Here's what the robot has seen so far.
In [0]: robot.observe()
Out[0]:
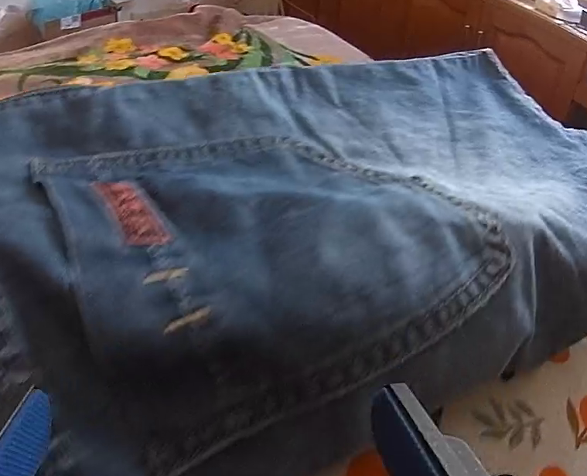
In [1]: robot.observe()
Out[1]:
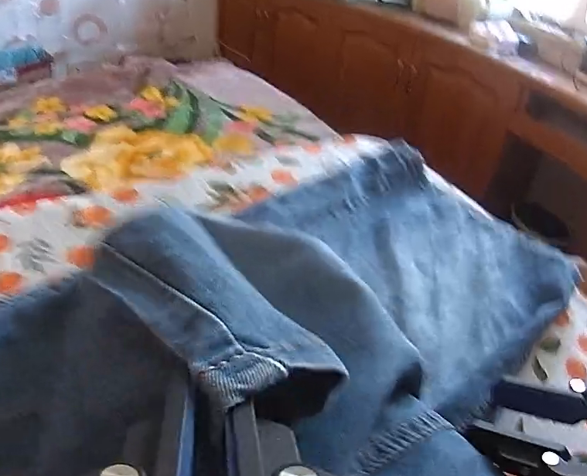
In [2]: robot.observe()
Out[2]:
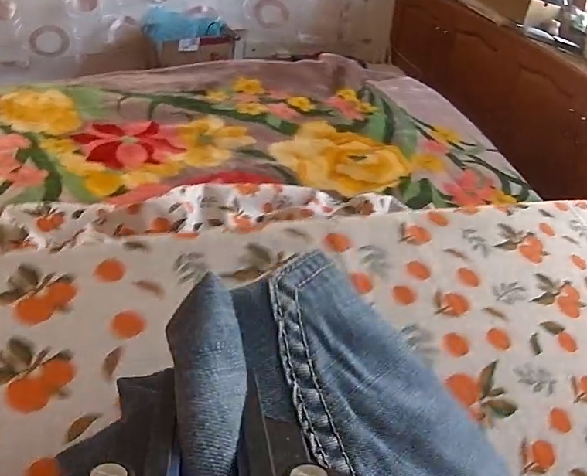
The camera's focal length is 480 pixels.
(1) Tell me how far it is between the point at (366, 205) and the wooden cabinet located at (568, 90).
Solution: 109.7 centimetres
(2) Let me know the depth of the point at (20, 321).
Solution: 24.9 centimetres
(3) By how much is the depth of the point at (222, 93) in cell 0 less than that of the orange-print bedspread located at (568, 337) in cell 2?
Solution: 7.1 centimetres
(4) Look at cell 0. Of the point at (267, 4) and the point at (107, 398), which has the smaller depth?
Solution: the point at (107, 398)
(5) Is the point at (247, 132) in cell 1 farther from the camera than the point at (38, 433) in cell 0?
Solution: yes
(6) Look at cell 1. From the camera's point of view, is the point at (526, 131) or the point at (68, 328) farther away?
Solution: the point at (526, 131)
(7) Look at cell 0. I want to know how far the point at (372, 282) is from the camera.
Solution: 14.2 centimetres
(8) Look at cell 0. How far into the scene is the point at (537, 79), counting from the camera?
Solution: 121.4 centimetres
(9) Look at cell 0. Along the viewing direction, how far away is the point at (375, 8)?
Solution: 161.7 centimetres
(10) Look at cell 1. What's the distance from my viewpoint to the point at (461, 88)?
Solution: 130.2 centimetres
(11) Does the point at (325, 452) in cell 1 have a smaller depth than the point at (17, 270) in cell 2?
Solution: yes
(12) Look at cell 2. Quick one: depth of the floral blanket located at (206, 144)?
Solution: 92.1 centimetres
